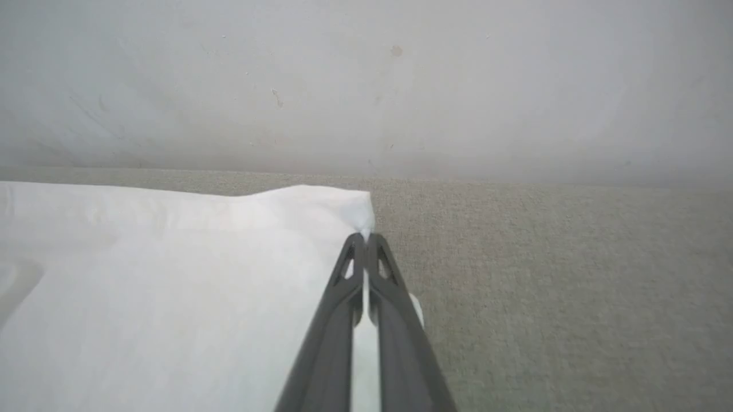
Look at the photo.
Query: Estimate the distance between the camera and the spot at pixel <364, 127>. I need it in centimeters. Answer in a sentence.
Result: I'd estimate 31.8 centimeters.
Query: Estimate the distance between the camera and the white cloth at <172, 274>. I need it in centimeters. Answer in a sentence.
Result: I'd estimate 18.4 centimeters.
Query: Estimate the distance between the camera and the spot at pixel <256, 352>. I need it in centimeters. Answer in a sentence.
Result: I'd estimate 14.9 centimeters.
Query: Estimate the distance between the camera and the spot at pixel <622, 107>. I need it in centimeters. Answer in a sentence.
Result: I'd estimate 26.3 centimeters.
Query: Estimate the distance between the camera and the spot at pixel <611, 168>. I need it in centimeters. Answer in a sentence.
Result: I'd estimate 33.0 centimeters.
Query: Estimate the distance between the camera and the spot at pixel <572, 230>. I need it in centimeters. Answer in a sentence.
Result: I'd estimate 19.6 centimeters.
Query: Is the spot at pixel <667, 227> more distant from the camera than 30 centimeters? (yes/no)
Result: No.
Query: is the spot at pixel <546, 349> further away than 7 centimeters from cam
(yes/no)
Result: Yes.
